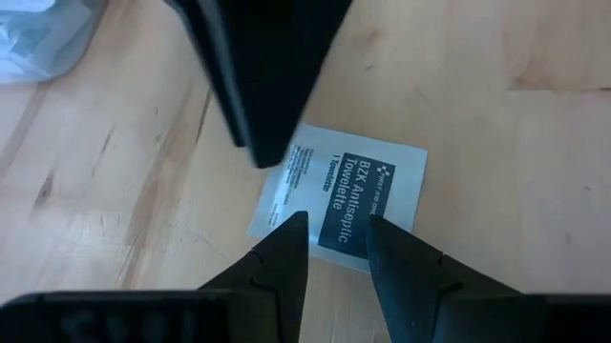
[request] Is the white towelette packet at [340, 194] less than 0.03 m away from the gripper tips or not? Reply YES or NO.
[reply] YES.
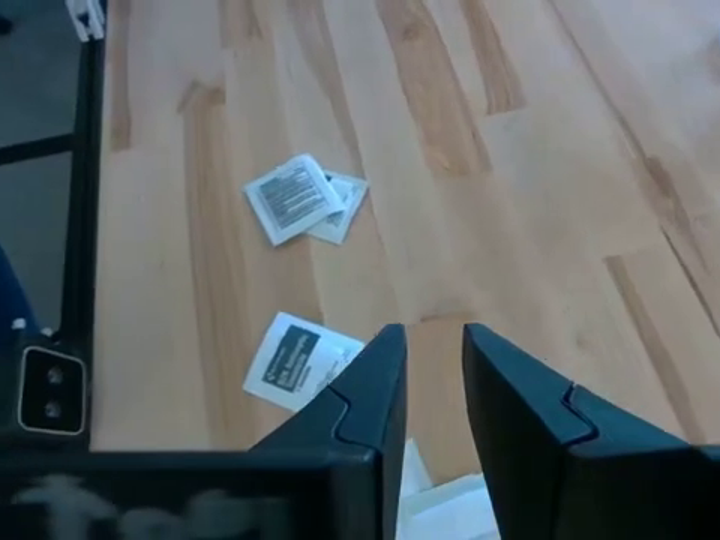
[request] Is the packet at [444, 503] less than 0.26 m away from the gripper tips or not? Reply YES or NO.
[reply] YES.
